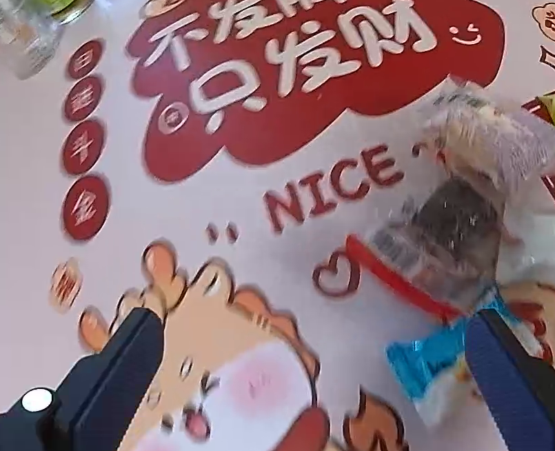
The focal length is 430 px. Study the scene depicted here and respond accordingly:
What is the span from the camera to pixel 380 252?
25.1cm

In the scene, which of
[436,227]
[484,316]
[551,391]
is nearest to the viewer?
[551,391]

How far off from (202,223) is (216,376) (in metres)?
0.10

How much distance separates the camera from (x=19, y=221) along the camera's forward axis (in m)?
0.35

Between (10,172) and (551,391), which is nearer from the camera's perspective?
(551,391)

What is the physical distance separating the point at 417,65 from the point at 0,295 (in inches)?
16.16

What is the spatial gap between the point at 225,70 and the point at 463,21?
0.21 m

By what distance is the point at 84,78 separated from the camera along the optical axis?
0.41 m

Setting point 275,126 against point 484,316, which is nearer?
point 484,316

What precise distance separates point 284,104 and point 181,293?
15.8 cm

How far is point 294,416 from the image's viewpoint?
229 millimetres

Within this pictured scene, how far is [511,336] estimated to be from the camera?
3.65 inches

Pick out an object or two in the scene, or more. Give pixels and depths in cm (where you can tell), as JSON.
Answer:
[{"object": "dark packet", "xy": [457, 230], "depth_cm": 22.6}, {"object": "blue packet", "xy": [429, 365], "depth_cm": 19.8}, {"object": "glass", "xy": [16, 23]}]

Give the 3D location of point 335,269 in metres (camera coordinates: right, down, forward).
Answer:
(0.035, 0.027, 0.255)

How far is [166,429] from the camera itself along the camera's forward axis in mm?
245

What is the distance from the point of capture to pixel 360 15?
0.33 meters

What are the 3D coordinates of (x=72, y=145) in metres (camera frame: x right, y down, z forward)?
(-0.198, -0.074, 0.368)

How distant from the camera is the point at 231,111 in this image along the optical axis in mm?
325
